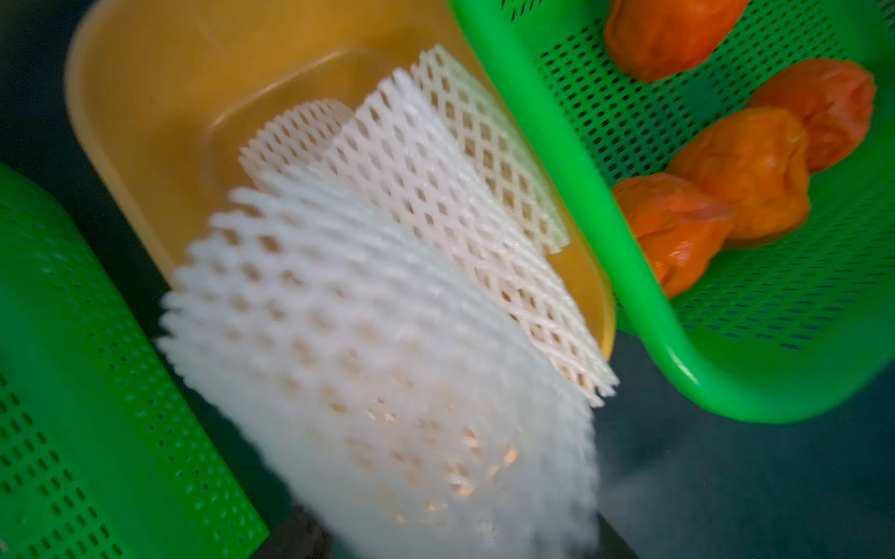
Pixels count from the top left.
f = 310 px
Relative to the perforated green plastic basket at x=775, y=338, which way is the yellow tub at x=182, y=74 in the photo: right or left? Answer in JSON.
Answer: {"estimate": "left"}
Should the yellow tub at x=182, y=74 go down or up in the frame in order to reach the perforated green plastic basket at x=775, y=338? Answer in JSON.
Answer: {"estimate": "down"}
